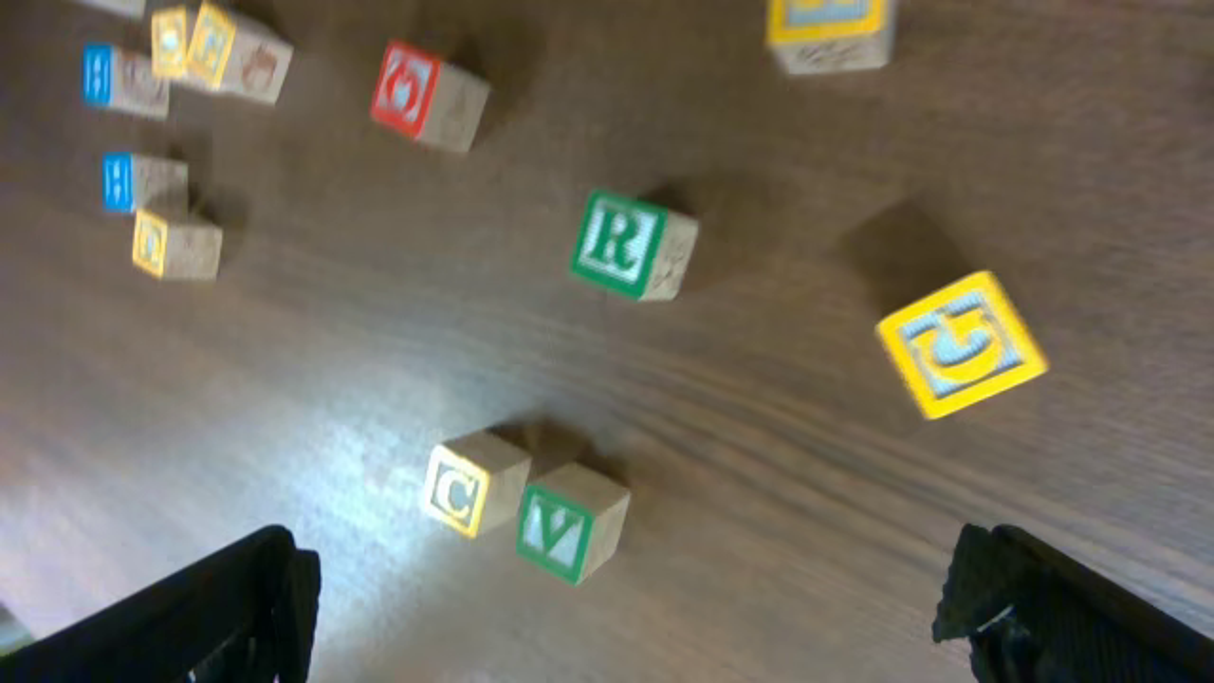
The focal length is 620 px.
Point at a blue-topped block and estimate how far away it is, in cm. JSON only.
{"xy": [120, 162], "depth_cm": 34.0}
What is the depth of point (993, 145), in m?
0.180
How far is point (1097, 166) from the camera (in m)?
0.169
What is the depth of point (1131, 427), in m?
0.170
